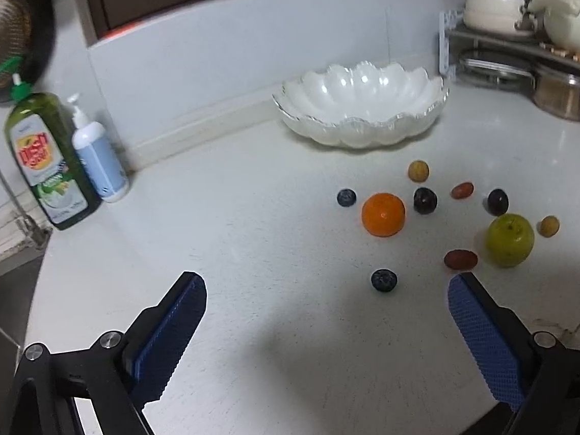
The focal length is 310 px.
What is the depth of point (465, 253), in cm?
27.6
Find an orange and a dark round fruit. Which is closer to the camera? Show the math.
Orange: pixel (382, 212), depth ≈ 31.8 cm
Dark round fruit: pixel (382, 278), depth ≈ 27.6 cm
Compare the depths: 27.6 < 31.8
Closer to the camera: dark round fruit
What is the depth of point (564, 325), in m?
0.200
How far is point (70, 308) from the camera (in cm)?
29.0
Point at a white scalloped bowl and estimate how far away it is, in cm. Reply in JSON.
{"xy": [365, 106], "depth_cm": 59.4}
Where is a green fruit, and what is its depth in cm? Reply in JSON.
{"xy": [509, 237], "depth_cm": 24.7}
